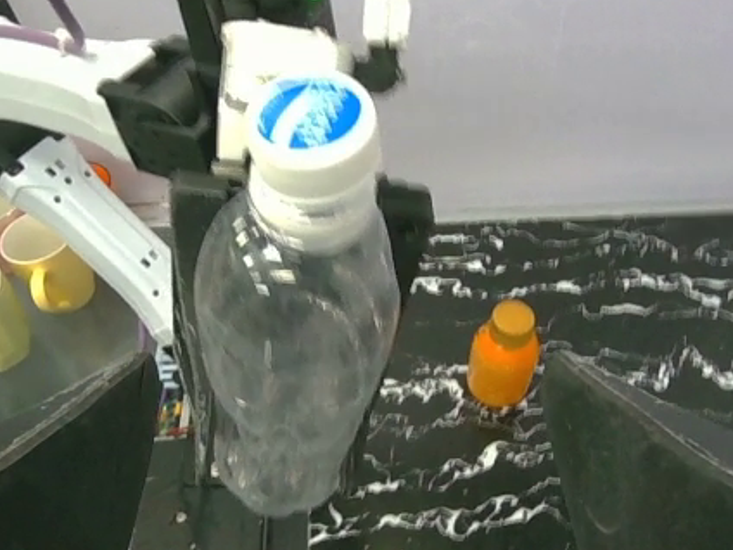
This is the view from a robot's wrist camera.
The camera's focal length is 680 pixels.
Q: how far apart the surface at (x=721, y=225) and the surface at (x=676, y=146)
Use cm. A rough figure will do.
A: around 12 cm
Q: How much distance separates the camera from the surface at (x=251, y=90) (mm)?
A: around 225 mm
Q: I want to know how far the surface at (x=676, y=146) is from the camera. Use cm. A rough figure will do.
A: around 87 cm
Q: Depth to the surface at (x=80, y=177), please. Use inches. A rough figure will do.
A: around 21 in
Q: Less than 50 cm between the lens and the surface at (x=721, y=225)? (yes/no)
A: no
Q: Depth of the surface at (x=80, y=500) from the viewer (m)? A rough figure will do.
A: around 0.11 m
